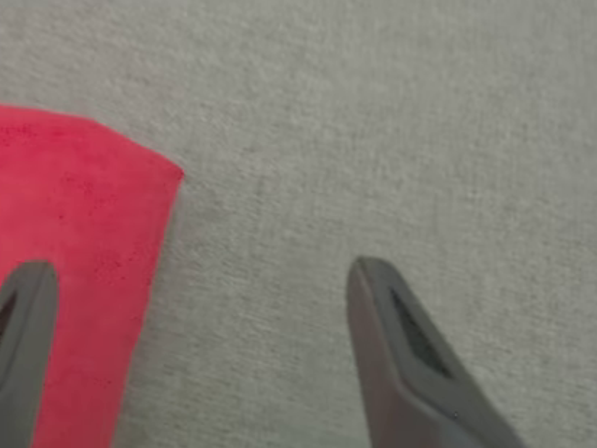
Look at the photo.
Of point (x=15, y=341) and point (x=276, y=232), nearest the camera position is point (x=15, y=341).
Point (x=442, y=160) has a depth from the camera of 9 inches.
Looking through the camera, point (x=441, y=219) is about 9 inches away.
From the viewpoint of this photo, point (x=389, y=102) is 10 inches away.
distance from point (x=261, y=137) to point (x=442, y=160) is roughly 2 inches
